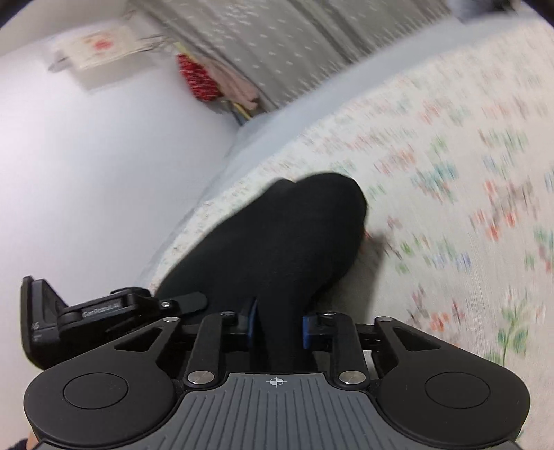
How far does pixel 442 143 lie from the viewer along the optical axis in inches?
9.84

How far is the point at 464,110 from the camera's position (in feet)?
0.830

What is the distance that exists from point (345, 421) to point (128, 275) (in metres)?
1.540

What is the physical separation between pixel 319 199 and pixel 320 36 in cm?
222.7

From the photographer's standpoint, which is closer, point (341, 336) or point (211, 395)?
point (211, 395)

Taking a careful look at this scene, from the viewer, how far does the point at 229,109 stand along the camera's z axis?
2321 mm

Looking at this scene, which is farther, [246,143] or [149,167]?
[149,167]

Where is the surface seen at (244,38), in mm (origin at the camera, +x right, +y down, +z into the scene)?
(-314, -1804, 1794)

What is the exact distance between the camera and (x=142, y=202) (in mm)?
1497

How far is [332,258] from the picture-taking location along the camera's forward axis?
0.153m

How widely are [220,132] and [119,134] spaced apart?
0.968m

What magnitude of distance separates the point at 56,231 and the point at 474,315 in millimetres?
1625

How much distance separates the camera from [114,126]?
4.763 ft

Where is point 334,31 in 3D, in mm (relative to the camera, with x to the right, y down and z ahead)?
(448, -1695, 1571)

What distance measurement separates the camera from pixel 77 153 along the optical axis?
1213mm

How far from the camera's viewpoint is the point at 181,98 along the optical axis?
1.975m

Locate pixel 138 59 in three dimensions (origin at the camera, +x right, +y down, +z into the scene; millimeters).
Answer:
(-1313, -1695, 1719)

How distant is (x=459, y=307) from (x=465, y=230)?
0.068 meters

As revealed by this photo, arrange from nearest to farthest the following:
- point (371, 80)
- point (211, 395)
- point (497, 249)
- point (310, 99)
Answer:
point (211, 395), point (497, 249), point (371, 80), point (310, 99)

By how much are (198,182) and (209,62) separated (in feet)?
4.126

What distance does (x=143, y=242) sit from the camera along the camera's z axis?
1432mm

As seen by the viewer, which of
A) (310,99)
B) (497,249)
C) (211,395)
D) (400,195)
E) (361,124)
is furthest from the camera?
(310,99)

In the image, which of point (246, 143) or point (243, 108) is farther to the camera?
point (243, 108)
